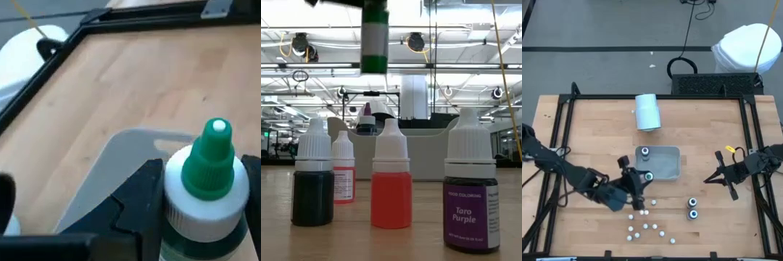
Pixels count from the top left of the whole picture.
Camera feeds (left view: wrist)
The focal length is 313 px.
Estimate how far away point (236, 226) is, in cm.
9.5
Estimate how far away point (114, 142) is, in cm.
32.7
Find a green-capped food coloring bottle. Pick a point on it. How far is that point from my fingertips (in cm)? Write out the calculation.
Where the fingertips would meet: at (199, 166), depth ≈ 11.0 cm
Green-capped food coloring bottle: at (205, 187), depth ≈ 8.5 cm
Ahead = object depth − fingertip depth = 8.5 − 11.0 = -2.5 cm
Right of the fingertips ≈ -0.1 cm
Down from the fingertips ≈ 0.2 cm
Straight-line distance = √(ahead² + right² + down²) = √((-2.5)² + (-0.1)² + 0.2²) = 2.5 cm
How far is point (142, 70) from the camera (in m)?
0.552
